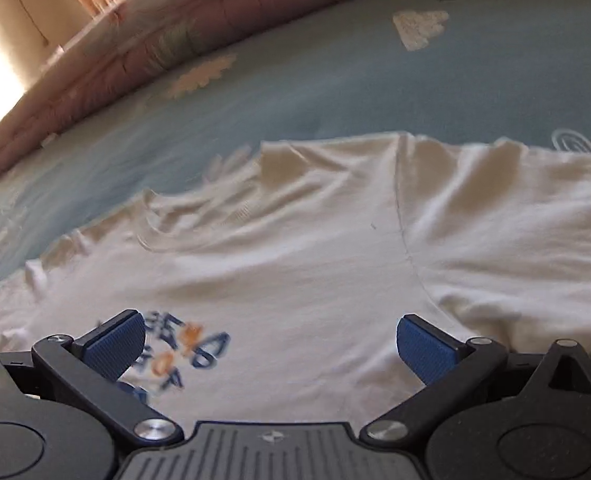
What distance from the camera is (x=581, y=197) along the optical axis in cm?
17.2

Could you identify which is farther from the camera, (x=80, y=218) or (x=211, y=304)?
(x=80, y=218)

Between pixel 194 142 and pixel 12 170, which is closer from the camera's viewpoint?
pixel 194 142

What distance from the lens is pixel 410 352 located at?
4.84 inches

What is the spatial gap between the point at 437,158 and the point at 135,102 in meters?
0.708

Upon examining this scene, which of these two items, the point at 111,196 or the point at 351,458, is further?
the point at 111,196

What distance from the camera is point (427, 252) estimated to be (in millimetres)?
197

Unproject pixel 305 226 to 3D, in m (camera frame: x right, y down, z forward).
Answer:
(0.006, -0.009, 0.254)

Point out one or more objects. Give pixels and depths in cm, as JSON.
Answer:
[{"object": "shirt", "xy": [312, 263], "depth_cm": 22.8}]

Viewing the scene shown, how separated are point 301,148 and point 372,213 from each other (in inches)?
3.80

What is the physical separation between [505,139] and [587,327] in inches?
6.02

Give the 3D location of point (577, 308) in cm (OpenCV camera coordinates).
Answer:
(11.7, 2.9, 13.0)

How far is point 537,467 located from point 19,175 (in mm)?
1192

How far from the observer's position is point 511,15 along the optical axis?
0.339 meters

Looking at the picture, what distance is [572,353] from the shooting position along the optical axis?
7.3 centimetres

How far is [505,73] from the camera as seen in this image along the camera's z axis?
10.88 inches

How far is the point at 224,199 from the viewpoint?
31.7 cm

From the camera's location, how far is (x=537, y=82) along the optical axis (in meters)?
0.253
